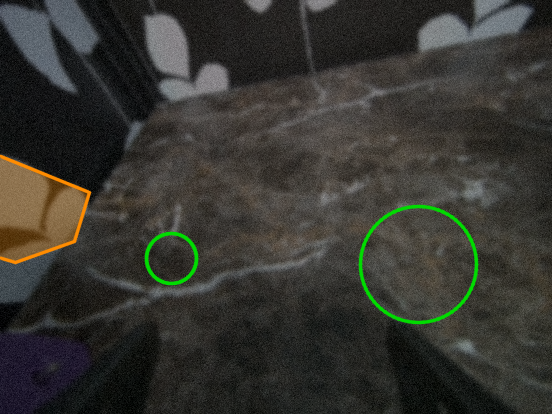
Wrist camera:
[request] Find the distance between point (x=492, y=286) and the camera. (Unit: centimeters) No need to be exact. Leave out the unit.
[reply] 14
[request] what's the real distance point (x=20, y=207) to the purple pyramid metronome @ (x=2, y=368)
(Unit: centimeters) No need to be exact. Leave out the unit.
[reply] 19
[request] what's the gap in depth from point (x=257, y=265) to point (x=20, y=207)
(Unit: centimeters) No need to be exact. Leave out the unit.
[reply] 6
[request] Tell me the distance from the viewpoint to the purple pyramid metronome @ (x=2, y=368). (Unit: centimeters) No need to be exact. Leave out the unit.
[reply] 12
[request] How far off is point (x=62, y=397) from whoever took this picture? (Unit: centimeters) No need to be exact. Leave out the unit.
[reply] 6
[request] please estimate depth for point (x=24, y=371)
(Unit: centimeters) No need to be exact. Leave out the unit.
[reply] 13
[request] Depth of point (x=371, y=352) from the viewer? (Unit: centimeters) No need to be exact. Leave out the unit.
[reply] 14
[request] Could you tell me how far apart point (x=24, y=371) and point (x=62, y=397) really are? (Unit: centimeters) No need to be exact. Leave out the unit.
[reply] 12
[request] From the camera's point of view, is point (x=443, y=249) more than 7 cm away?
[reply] Yes
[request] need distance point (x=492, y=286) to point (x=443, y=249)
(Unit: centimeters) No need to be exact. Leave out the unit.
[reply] 3
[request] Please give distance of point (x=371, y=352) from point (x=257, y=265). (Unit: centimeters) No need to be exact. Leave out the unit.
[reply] 9
